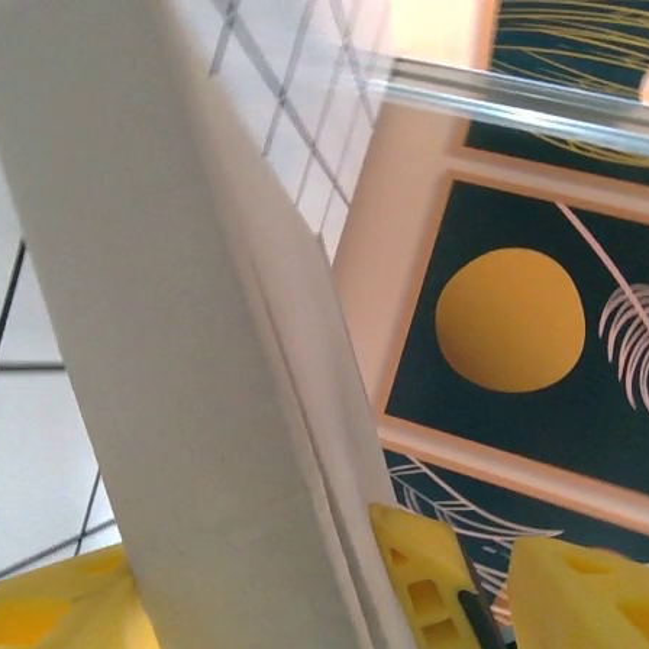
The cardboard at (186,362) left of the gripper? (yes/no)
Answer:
yes
